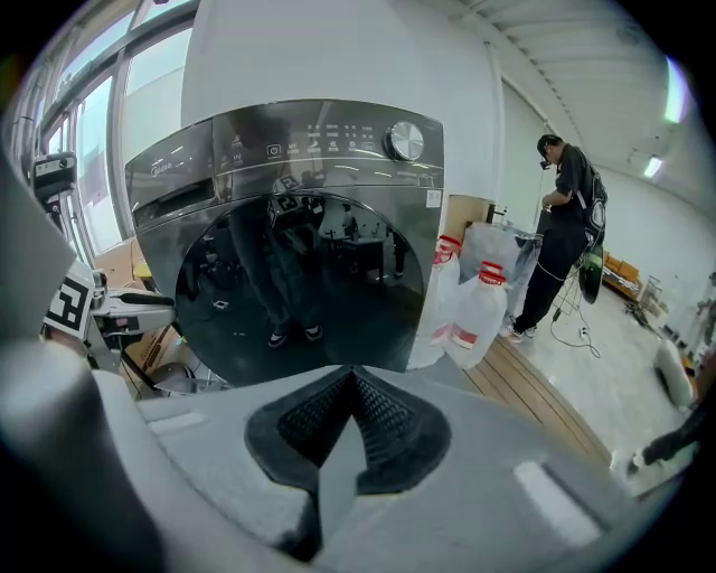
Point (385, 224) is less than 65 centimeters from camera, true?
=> yep
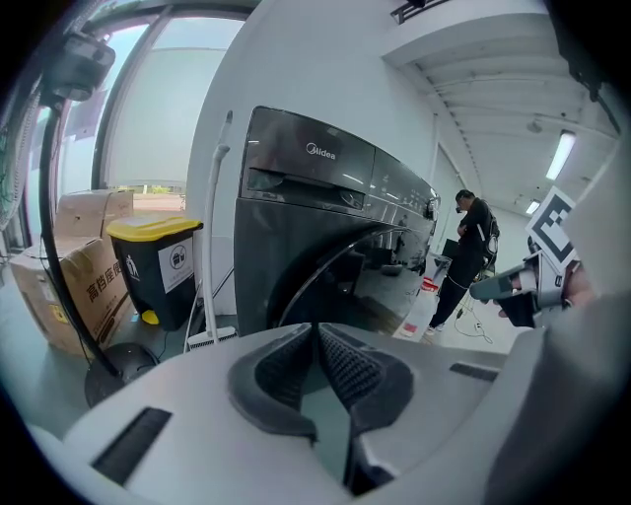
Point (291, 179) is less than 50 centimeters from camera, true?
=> yep
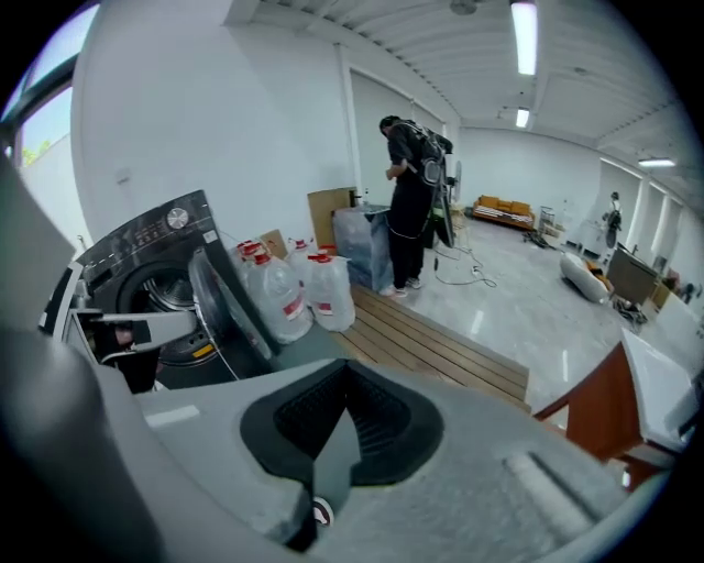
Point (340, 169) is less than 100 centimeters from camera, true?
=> nope
